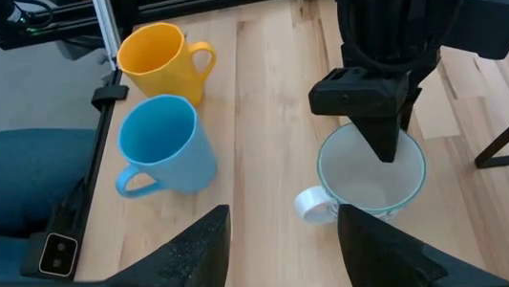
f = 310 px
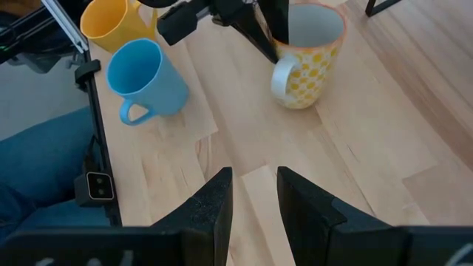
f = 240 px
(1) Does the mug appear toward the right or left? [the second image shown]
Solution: left
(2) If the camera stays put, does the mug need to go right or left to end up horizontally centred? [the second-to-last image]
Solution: left
